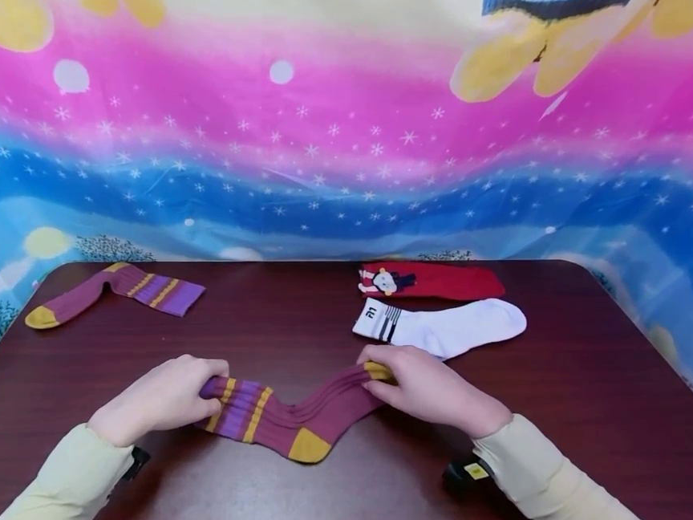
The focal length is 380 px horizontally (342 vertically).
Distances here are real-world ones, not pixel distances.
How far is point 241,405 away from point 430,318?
1.022 ft

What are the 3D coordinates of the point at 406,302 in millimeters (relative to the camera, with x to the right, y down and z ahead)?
(95, 76, 636)

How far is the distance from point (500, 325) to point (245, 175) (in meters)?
0.451

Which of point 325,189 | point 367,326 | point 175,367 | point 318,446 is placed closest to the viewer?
point 175,367

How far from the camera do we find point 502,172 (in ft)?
1.997

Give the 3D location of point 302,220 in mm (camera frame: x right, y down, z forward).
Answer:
(-69, -68, 579)

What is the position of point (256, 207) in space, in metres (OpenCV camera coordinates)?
(-0.136, -0.088, 0.555)

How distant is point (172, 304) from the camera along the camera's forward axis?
593 millimetres

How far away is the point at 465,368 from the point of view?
0.553 metres

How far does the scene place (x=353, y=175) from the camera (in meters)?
0.513

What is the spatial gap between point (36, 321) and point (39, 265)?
12.9cm

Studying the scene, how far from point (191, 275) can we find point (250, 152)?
317 mm

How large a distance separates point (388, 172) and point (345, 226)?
4.70 inches

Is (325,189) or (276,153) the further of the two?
(325,189)

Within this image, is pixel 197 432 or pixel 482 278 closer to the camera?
pixel 197 432

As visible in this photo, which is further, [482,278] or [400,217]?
[482,278]

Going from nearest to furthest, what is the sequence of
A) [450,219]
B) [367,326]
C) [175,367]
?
[175,367], [367,326], [450,219]

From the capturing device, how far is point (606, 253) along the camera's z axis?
30.50 inches

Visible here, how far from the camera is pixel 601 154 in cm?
60.3

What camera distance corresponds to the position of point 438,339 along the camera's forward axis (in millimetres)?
576

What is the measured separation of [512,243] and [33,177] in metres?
0.820

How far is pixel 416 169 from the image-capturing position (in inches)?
20.29

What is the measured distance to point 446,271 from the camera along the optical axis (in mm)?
717
